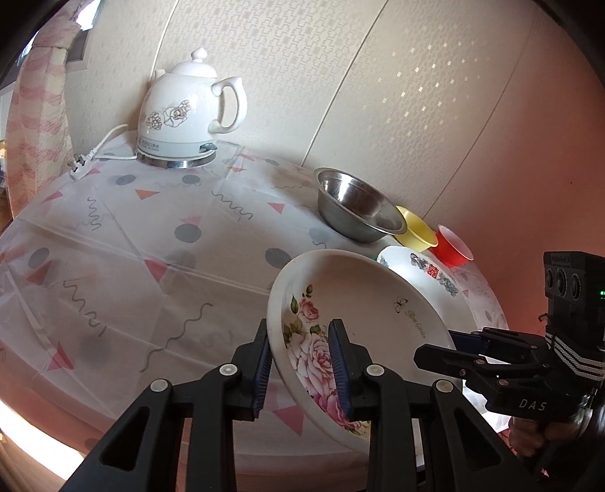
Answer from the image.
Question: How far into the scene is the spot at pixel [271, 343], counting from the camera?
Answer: Approximately 99mm.

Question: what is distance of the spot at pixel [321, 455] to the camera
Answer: Approximately 130mm.

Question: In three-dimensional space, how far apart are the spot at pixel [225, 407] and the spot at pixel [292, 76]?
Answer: Approximately 504mm.

